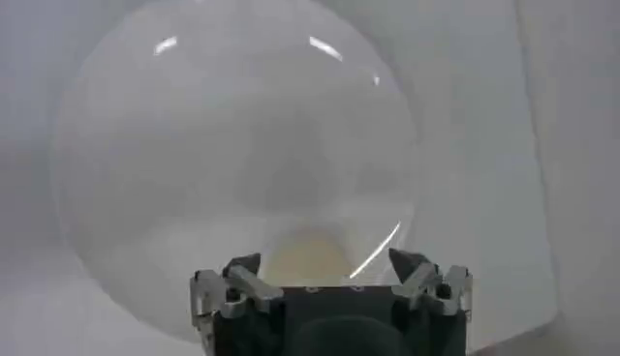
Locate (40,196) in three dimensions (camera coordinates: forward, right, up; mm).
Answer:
(255, -222, -12)

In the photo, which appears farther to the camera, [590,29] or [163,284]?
[590,29]

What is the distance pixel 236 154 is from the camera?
0.288 metres

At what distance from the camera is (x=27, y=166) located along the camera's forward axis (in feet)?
0.829

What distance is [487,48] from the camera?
0.359 meters

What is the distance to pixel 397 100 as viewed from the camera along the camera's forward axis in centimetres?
32.4

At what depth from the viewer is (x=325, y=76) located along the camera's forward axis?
0.305 m

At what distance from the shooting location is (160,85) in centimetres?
27.0

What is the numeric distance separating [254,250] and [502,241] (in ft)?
0.944

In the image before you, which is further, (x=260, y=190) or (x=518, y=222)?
(x=518, y=222)

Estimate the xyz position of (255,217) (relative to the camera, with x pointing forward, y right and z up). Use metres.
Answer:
(0.293, -0.053, -0.032)

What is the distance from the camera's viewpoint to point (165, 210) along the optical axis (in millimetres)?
275

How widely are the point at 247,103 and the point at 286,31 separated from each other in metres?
0.075

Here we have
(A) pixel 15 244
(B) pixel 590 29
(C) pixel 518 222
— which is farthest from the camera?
(C) pixel 518 222

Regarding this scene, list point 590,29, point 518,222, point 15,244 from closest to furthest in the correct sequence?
point 15,244 < point 590,29 < point 518,222

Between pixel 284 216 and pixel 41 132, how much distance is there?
0.213 meters

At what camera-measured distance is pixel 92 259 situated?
0.262 m

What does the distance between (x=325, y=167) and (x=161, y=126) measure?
152mm

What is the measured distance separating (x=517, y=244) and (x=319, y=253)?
249 millimetres

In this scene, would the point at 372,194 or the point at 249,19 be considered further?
the point at 372,194

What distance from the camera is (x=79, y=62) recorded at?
261 millimetres

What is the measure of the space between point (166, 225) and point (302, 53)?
0.200 metres

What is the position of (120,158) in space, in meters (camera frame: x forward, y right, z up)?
(0.265, -0.162, 0.021)
